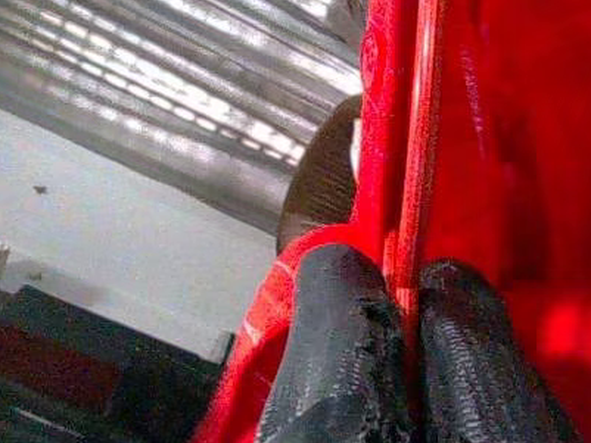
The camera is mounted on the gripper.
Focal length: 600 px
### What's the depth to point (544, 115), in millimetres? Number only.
158

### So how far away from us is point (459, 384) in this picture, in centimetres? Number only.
6.4

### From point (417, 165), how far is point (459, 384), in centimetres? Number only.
3.3

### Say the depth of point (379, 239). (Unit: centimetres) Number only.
9.8

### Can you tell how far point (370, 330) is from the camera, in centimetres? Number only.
6.8

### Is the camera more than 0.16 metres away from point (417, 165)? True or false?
False

